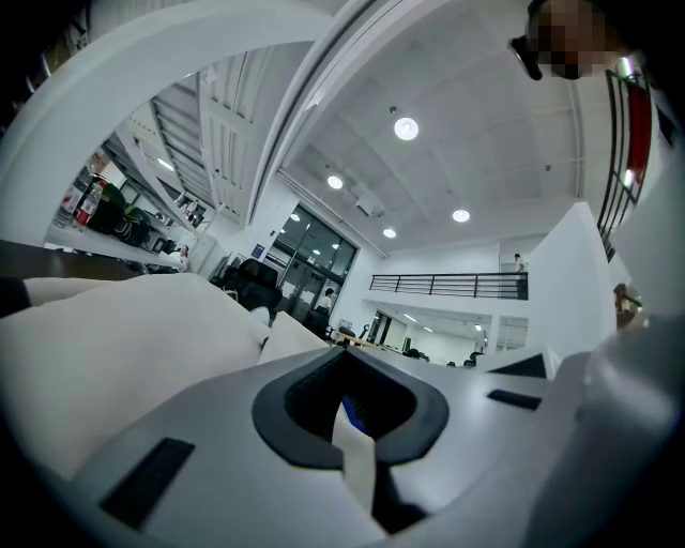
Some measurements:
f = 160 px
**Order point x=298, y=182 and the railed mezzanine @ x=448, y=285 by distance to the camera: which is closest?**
the railed mezzanine @ x=448, y=285

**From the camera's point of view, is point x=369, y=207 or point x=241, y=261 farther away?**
point x=369, y=207

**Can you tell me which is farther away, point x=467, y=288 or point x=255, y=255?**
point x=255, y=255

